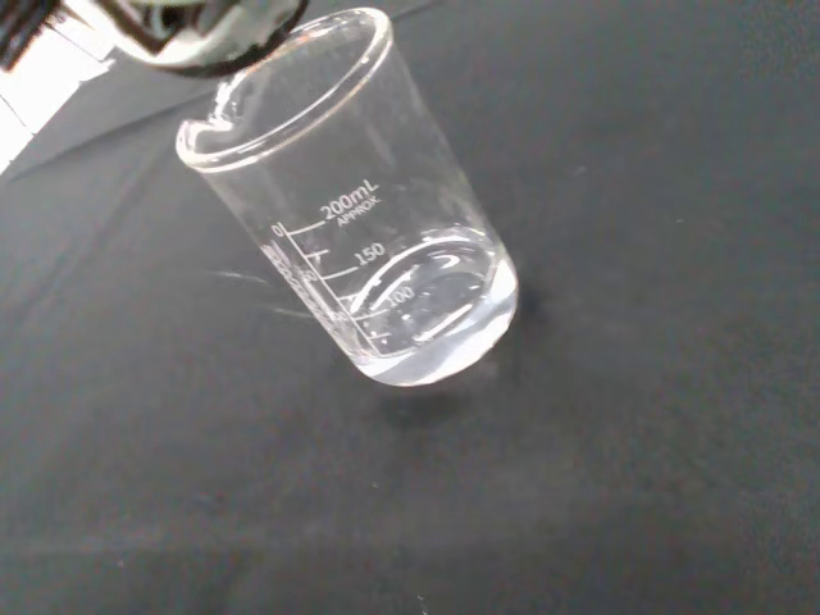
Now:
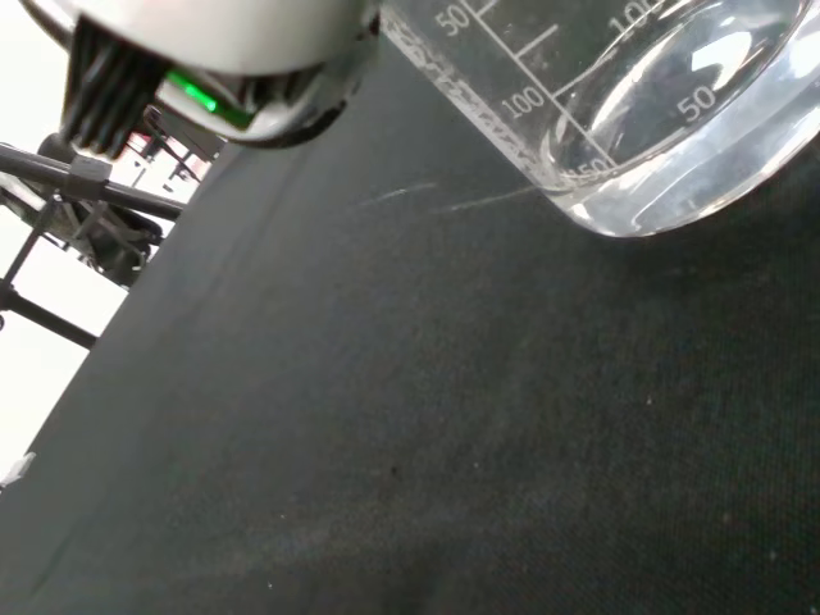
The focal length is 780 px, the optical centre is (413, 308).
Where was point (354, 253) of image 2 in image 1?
[191, 315]
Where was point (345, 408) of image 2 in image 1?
[181, 445]
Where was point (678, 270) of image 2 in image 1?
[403, 413]
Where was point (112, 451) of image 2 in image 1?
out of view
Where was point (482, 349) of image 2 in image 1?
[287, 428]
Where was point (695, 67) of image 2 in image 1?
[421, 321]
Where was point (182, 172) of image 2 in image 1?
out of view
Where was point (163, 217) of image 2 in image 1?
out of view
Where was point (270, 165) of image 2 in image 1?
[102, 181]
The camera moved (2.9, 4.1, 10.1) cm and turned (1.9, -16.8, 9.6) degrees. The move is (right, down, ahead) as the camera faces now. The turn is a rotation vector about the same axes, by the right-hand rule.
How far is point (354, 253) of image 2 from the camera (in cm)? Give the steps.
Match in image 1: (191, 315)
Lens distortion: small
With the camera's turn undone = (191, 315) rotated by (-1.9, 16.8, -9.6) degrees = (430, 357)
Parallax in y = 357 - 253 = 104 px
Pixels from centre = 357 - 308 = 49 px
Depth = (focal length × move down - pixels from centre × move ahead) / parallax = (780 × 4.1 - 49 × 10.1) / 104 = (3198 - 494.9) / 104 = 2703.1 / 104 = 26.0 cm
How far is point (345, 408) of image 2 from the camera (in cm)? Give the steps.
Match in image 1: (181, 445)
Lens distortion: small
With the camera's turn undone = (181, 445) rotated by (-1.9, 16.8, -9.6) degrees = (442, 483)
Parallax in x = 442 - 345 = 97 px
Pixels from centre = 442 - 413 = 29 px
Depth = (focal length × move right - pixels from centre × move ahead) / parallax = (780 × 2.9 - 29 × 10.1) / 97 = (2262 - 292.9) / 97 = 1969.1 / 97 = 20.3 cm
